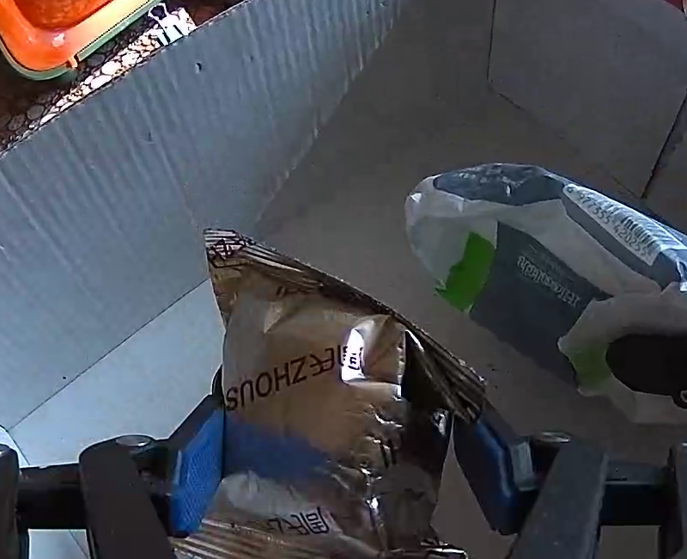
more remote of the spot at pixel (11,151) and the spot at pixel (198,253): The spot at pixel (198,253).
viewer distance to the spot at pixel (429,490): 13 centimetres.
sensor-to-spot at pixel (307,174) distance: 26 centimetres.
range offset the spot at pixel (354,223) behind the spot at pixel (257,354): 13 centimetres.
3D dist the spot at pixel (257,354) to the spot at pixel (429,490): 5 centimetres.
